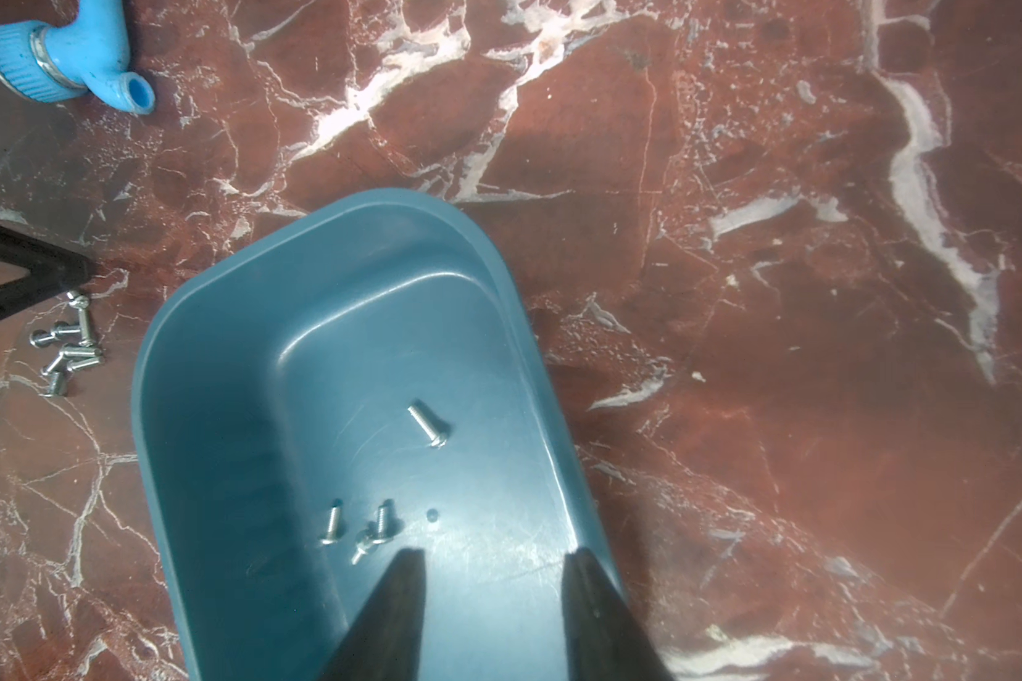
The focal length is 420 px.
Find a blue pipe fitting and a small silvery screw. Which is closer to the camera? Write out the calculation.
Blue pipe fitting: pixel (54, 63), depth ≈ 24.0 cm
Small silvery screw: pixel (429, 423), depth ≈ 20.4 cm
Comparison: 20.4 < 24.0
Closer to the camera: small silvery screw
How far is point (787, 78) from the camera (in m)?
0.173
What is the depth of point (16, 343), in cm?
28.2
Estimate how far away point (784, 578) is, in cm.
17.0
